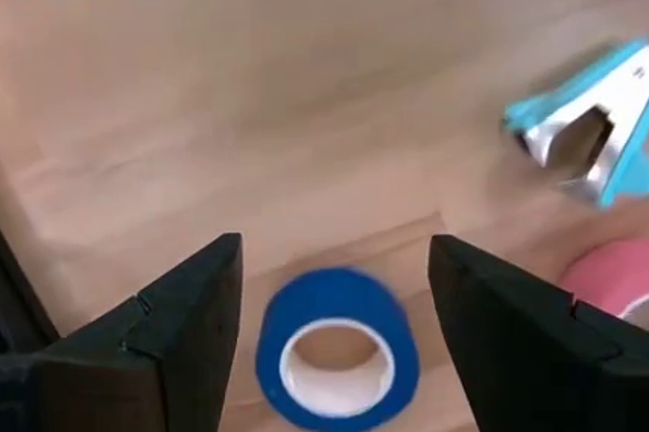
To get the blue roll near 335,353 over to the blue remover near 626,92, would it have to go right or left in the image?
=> Right
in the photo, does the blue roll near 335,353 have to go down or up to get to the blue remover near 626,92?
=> Up
